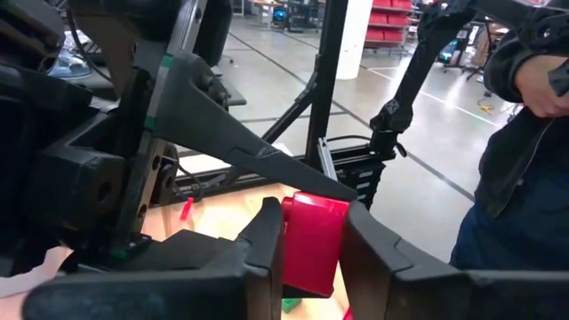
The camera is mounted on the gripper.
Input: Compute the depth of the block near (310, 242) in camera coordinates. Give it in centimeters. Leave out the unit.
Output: 9.5
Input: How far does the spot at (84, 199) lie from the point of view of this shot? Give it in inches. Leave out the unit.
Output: 3.3
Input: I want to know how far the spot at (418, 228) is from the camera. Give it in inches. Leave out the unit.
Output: 72.6
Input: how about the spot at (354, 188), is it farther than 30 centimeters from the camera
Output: yes
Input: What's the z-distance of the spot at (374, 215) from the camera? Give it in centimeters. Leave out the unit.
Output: 191.6
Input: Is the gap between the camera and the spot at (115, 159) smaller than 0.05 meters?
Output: no
